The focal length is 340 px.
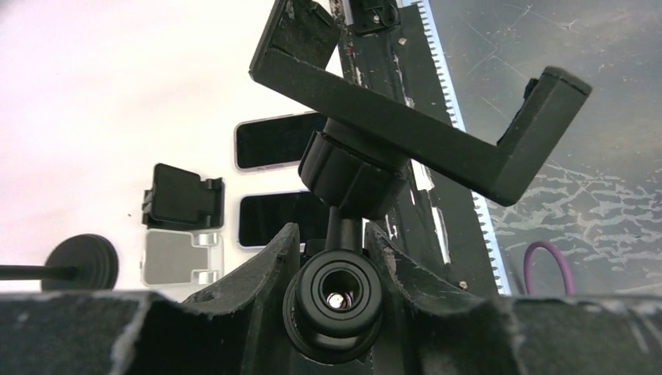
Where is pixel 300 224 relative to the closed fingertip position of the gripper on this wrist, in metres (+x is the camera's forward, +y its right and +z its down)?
(0.298, -0.045, 0.029)

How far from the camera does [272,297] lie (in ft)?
0.272

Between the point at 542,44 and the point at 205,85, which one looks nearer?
the point at 542,44

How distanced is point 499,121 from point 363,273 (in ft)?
1.415

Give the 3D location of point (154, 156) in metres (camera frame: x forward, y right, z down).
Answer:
(0.516, -0.279, -0.049)

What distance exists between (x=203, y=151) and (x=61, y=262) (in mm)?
253

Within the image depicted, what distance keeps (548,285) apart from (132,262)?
21.52 inches

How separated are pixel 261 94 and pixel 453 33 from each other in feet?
0.983

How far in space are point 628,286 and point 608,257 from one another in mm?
35

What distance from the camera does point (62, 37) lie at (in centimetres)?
60.8

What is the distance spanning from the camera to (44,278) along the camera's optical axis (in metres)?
0.425

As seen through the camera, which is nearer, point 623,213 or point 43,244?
point 623,213

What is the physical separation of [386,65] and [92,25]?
0.539m

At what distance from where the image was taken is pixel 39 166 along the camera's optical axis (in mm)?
546

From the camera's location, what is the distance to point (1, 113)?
58.5 centimetres

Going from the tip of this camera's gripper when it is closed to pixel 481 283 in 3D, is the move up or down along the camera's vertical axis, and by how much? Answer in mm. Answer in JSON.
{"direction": "down", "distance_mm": 95}

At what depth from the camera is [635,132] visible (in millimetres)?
416

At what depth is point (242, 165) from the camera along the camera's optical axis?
0.482 metres

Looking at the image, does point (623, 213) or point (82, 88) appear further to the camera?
point (82, 88)

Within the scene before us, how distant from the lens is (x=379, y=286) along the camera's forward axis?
0.092 m

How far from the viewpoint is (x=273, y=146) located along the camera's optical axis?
1.580 feet

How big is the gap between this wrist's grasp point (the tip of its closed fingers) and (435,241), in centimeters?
30.4

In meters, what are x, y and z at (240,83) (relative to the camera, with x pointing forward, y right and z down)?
(0.525, -0.149, -0.164)

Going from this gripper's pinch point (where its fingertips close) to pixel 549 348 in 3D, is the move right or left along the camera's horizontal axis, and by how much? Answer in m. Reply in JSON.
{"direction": "right", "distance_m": 0.022}

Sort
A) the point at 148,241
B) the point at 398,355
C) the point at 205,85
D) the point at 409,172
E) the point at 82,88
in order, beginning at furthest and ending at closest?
the point at 82,88
the point at 205,85
the point at 409,172
the point at 148,241
the point at 398,355

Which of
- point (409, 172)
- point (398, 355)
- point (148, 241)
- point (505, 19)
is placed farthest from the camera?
point (505, 19)

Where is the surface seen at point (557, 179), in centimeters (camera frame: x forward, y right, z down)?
(41.7, 27.6, -1.2)
